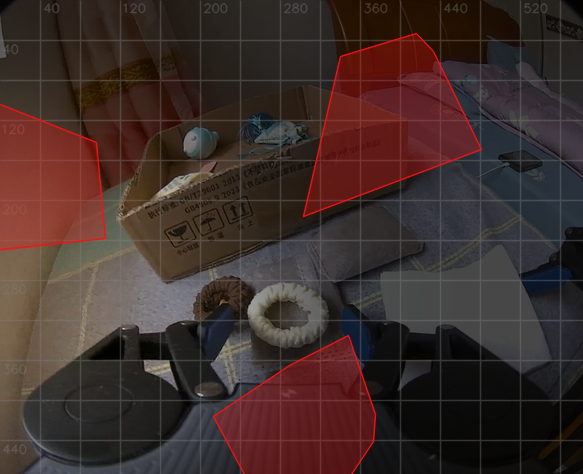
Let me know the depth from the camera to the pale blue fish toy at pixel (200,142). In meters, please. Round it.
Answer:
0.34
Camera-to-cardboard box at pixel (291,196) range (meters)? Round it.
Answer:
0.22
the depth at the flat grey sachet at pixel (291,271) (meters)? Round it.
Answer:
0.19
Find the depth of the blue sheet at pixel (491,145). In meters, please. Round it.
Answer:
0.54
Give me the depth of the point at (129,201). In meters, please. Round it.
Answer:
0.20
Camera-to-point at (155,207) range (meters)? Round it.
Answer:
0.18
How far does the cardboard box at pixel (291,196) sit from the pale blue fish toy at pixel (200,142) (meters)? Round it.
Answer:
0.21
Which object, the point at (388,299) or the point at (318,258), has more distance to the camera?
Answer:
point at (318,258)
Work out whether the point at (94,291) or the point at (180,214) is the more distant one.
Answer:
point at (94,291)
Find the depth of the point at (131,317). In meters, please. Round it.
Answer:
0.20
